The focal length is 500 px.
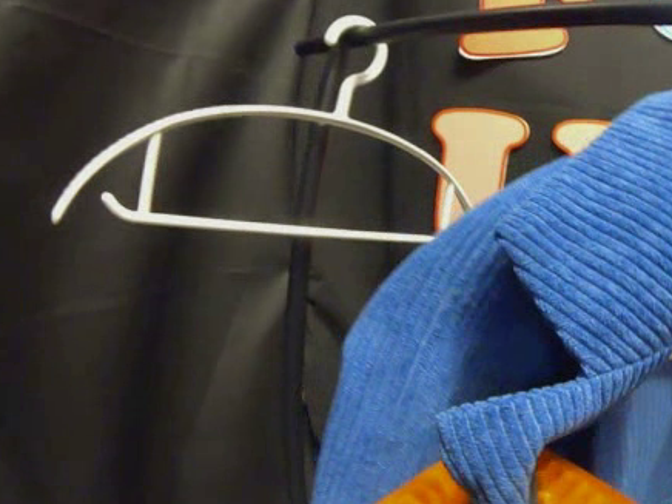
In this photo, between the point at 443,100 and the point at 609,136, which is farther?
the point at 443,100

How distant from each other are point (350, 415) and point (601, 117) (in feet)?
2.130

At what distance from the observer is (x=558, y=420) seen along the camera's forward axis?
101mm

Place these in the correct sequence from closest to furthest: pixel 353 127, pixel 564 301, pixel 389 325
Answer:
pixel 564 301 < pixel 389 325 < pixel 353 127

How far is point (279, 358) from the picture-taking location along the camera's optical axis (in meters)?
0.890

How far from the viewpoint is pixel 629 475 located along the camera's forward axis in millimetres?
150

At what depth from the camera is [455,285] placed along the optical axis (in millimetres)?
124

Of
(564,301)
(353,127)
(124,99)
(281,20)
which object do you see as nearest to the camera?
(564,301)

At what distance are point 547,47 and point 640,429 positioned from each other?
0.674 meters

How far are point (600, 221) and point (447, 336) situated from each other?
0.051m

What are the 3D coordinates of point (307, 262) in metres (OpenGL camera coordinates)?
(-0.023, -0.010, -0.383)

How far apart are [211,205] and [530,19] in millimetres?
614

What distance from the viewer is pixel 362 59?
0.366 meters

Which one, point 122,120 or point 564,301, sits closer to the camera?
point 564,301

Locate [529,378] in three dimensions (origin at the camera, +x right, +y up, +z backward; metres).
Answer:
(0.050, -0.040, -0.123)

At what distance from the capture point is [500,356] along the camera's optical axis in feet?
0.403

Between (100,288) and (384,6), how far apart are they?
704 millimetres

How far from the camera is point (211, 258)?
0.799 metres

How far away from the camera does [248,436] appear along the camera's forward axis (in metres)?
0.867

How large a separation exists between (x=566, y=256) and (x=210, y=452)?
0.865m

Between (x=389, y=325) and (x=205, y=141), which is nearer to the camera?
(x=389, y=325)

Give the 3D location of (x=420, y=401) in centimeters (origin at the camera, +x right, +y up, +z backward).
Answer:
(1.9, -4.4, -12.0)

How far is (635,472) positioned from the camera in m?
0.152
